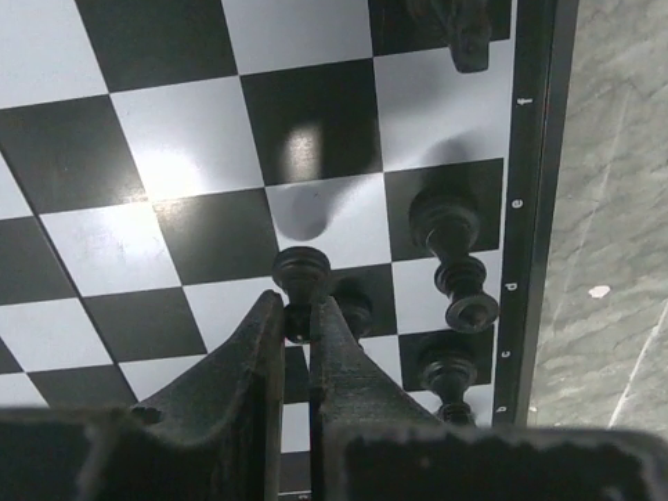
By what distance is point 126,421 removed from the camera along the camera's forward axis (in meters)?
0.04

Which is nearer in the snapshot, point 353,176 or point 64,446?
point 64,446

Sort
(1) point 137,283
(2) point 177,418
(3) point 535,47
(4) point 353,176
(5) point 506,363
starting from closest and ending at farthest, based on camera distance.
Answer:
(2) point 177,418 → (3) point 535,47 → (4) point 353,176 → (1) point 137,283 → (5) point 506,363

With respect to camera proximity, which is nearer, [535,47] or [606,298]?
[535,47]

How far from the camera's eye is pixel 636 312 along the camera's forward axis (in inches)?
8.59

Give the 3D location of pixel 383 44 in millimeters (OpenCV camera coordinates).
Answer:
(11, -47, 134)

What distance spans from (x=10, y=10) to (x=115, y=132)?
0.03 meters

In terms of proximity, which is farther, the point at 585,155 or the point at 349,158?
the point at 585,155

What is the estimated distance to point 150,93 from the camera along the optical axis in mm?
140

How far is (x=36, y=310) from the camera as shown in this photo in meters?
0.19

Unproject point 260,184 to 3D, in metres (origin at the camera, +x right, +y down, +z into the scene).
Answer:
(-0.019, -0.017, 0.158)

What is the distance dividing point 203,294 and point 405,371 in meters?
0.07

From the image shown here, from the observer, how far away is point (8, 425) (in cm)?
3.4

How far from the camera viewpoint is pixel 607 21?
0.15 metres

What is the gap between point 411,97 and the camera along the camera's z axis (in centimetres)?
14.3

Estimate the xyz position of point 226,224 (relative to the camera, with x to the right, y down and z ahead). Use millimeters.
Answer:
(-30, -7, 166)

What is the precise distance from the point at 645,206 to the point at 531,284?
45 mm

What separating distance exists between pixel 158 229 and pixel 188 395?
9.3cm

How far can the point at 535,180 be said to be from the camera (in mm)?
161

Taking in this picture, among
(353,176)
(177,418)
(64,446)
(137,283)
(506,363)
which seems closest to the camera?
(64,446)

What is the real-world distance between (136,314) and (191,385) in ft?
0.36

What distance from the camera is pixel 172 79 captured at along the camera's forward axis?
13.8 centimetres

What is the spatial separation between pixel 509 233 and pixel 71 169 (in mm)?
121
